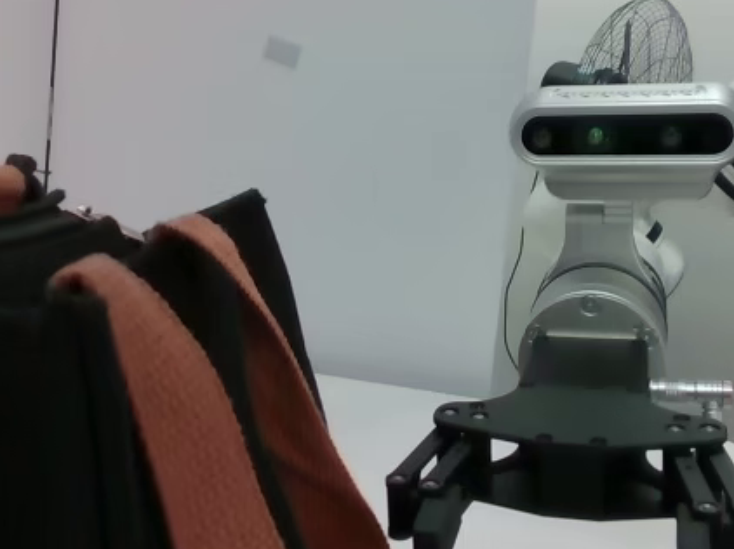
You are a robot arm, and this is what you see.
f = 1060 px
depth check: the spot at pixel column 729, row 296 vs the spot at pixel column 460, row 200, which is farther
I think the spot at pixel column 729, row 296.
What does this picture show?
A robot arm with a black gripper and a silver camera unit is on the right, and a black bag with reddish-brown straps is on the left, in front of a pale background.
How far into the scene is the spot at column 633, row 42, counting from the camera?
Maybe 231.8 cm.
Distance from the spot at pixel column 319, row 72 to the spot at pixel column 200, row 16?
Straight line: 11.0 cm.
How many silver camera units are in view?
One
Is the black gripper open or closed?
It looks open
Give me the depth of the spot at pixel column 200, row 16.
About 87.9 cm.
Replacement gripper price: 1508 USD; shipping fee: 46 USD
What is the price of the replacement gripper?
1508 USD
